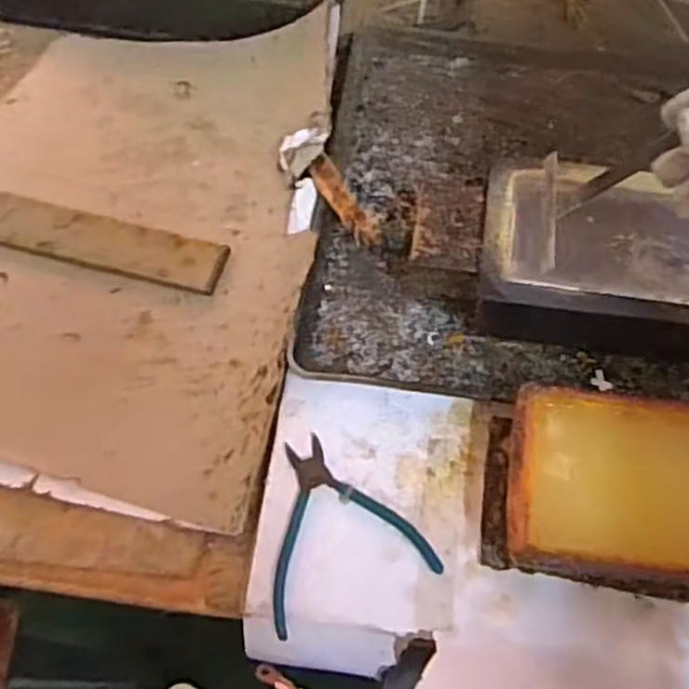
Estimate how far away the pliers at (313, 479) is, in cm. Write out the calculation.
Edges: (284, 443), (284, 641)
Physical size across the line of sight ≈ 15.2 cm
Size in pixels = 641 - 443 = 198 px
Focal length ≈ 740 px
Distance from the camera = focal length * physical size / size in pixels = 740 * 15.2 / 198 = 56.8 cm
